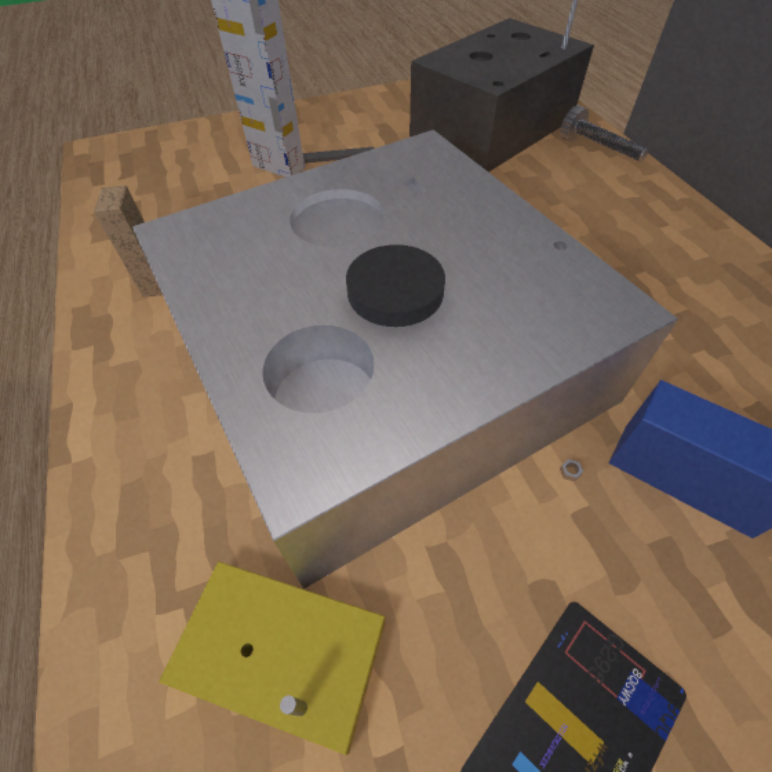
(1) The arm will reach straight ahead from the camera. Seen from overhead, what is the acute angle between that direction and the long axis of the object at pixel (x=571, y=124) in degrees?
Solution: 39 degrees.
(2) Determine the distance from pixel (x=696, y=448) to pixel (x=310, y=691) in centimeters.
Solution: 19 centimeters.
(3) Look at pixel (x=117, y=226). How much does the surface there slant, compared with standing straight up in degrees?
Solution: 0 degrees.
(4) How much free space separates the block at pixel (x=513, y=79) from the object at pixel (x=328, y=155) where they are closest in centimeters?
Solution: 4 centimeters.
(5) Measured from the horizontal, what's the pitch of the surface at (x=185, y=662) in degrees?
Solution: 0 degrees.
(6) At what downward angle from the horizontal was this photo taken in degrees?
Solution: 54 degrees.
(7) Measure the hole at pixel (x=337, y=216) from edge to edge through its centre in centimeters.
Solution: 5 centimeters.
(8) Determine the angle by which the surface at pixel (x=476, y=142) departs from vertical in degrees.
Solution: 0 degrees.
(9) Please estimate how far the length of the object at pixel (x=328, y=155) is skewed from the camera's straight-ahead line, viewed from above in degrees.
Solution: 83 degrees.
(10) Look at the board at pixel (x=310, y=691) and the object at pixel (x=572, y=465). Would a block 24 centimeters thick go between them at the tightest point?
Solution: No.
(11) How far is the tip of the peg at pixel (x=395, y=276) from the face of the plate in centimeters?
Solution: 1 centimeter.
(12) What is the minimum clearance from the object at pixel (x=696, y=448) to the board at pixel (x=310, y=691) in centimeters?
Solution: 14 centimeters.
